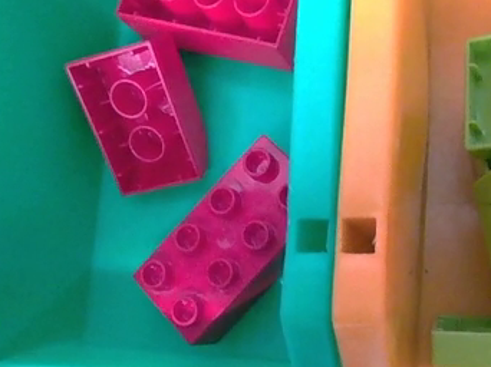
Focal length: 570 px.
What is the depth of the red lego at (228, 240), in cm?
17.9
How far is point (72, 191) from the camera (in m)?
0.197
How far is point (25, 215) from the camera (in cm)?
17.7
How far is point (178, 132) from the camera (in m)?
0.194
